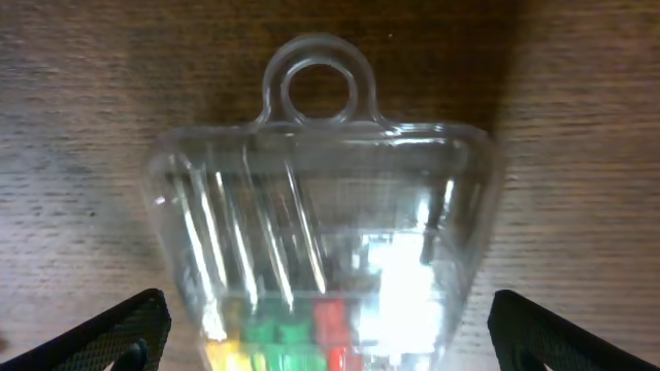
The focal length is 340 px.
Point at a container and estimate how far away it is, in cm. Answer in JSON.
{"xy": [322, 214], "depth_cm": 9.2}
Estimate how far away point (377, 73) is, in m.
0.072
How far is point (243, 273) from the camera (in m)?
0.100
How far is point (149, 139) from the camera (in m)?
0.081
